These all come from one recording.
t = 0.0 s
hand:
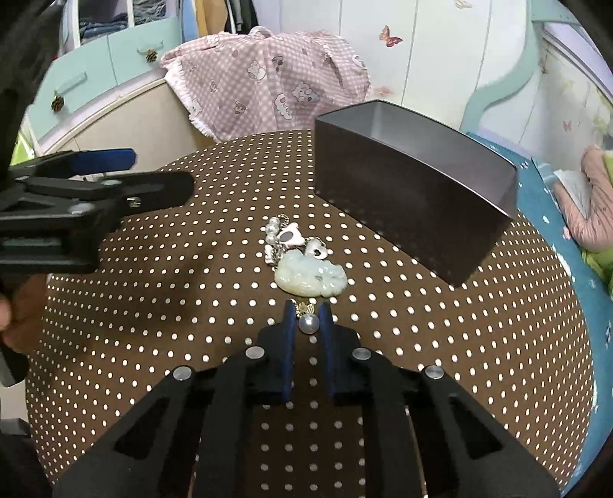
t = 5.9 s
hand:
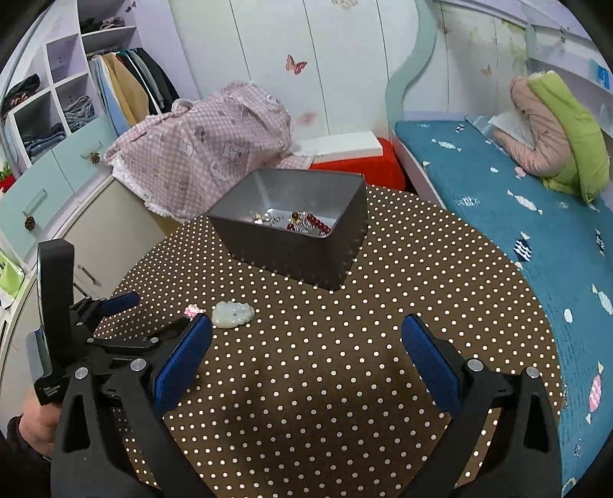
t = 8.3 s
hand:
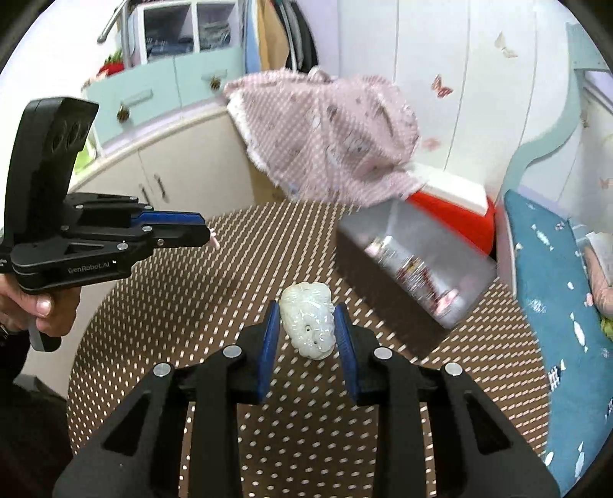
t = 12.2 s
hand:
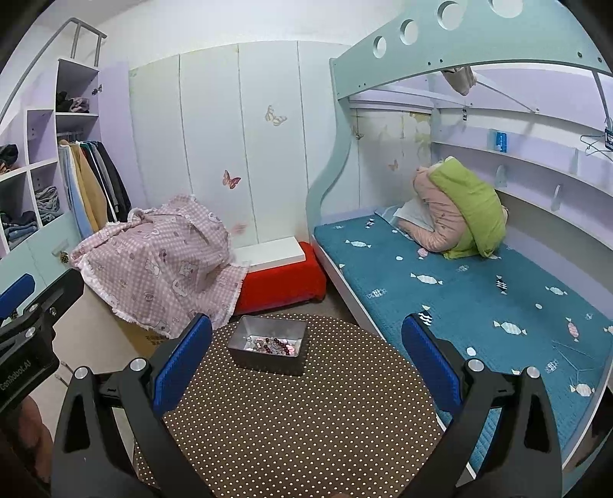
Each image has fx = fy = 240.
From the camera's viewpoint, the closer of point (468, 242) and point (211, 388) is point (211, 388).
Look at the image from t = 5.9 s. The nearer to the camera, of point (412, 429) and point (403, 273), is point (412, 429).
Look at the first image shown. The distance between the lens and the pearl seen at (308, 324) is 12.4 cm.
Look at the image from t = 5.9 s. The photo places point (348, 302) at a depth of 20.5 cm.
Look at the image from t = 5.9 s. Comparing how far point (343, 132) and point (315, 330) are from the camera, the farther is point (343, 132).
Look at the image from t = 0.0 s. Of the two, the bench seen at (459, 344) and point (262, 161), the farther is point (262, 161).
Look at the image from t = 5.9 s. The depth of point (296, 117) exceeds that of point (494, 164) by 51.9 cm.
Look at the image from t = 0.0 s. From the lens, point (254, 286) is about 14.7 cm away.
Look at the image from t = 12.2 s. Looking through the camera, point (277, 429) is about 31.4 cm away.
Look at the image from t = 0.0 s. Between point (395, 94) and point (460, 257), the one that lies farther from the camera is point (395, 94).
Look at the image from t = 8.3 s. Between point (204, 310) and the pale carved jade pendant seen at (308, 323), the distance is 16.1 cm.
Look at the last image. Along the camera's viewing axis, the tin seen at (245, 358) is 41.5 cm out.
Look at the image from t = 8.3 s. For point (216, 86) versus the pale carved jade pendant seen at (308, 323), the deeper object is point (216, 86).
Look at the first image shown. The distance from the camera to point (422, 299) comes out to 13.7 cm.
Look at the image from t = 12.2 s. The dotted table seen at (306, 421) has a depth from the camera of 32.5 cm.
